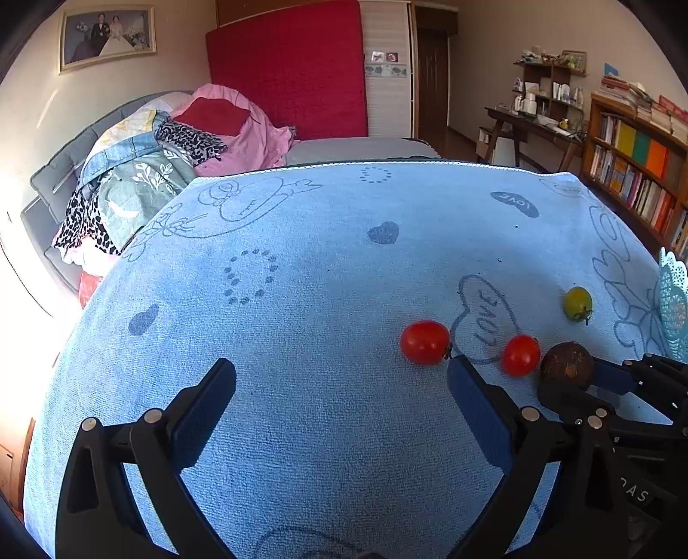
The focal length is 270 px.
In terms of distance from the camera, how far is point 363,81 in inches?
86.52

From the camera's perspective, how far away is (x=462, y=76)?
3.080 metres

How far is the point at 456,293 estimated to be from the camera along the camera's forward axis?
191 millimetres

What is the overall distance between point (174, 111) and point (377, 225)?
1.802m

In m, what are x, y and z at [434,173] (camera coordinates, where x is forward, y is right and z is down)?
(0.375, 0.148, -0.175)

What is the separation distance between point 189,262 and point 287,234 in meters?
0.103

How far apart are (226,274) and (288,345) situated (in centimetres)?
9.7

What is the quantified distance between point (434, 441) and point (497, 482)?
46 millimetres

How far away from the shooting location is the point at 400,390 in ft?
0.457

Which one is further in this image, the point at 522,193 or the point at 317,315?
the point at 522,193

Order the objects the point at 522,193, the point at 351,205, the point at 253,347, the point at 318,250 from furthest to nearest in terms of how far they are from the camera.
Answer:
1. the point at 522,193
2. the point at 351,205
3. the point at 318,250
4. the point at 253,347

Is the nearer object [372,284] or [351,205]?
[372,284]

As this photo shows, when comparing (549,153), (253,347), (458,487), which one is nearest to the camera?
(458,487)

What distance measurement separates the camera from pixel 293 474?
0.347 feet

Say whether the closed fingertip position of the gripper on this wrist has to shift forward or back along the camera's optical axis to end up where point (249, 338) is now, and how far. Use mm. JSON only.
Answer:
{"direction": "forward", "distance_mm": 38}

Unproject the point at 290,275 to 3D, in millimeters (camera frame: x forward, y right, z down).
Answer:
(210, -41, -7)

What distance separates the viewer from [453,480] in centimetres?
9.8

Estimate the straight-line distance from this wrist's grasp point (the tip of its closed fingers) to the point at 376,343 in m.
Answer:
0.040

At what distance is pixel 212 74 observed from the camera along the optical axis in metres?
2.110

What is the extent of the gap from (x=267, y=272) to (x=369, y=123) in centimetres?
314.0

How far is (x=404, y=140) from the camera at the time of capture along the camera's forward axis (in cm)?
183.2

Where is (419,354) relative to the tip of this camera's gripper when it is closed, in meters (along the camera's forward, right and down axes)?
(0.010, 0.044, 0.005)

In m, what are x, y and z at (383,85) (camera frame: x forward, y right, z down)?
(2.426, 0.493, -2.314)

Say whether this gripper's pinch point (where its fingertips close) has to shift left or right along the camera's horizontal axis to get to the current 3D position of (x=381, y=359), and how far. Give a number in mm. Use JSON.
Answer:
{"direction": "right", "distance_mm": 24}

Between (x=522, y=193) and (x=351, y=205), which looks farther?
(x=522, y=193)

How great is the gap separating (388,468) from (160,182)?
36.99 inches

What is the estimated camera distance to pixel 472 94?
9.690 ft
